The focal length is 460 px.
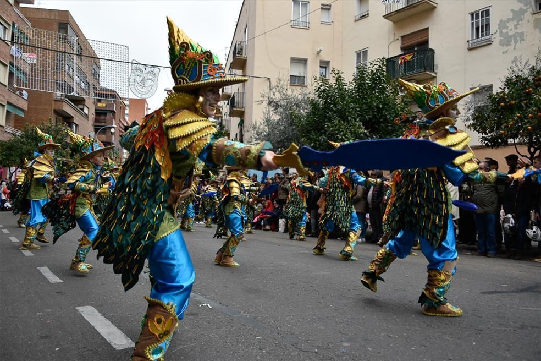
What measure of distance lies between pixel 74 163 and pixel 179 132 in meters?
5.99

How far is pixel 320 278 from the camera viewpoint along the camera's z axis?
262 inches

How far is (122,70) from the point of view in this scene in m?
13.2

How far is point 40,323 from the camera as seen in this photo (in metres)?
4.30

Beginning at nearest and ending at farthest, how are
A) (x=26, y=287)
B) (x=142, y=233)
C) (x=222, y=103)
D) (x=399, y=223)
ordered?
(x=142, y=233), (x=399, y=223), (x=26, y=287), (x=222, y=103)

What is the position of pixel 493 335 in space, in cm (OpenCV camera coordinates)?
(195, 136, 405)

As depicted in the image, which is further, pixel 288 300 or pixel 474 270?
pixel 474 270

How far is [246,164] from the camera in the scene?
2727 millimetres

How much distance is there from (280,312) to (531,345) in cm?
224

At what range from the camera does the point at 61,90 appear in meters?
14.6

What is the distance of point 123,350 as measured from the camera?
3.52m

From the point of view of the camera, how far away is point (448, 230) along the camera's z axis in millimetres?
4598

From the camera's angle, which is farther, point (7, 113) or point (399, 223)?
point (7, 113)

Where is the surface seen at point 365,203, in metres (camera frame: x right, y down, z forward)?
(2.64, 0.65, 12.87)

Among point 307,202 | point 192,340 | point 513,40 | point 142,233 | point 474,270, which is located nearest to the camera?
point 142,233

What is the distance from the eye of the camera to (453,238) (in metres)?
4.67

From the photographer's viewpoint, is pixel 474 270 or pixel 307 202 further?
pixel 307 202

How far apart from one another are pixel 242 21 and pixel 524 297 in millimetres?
31593

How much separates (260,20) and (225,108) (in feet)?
83.1

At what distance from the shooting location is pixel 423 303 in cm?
471

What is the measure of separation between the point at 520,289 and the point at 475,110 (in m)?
9.34

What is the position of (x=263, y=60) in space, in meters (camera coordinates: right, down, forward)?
(-0.41, -7.16, 27.66)

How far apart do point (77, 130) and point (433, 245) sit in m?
53.4
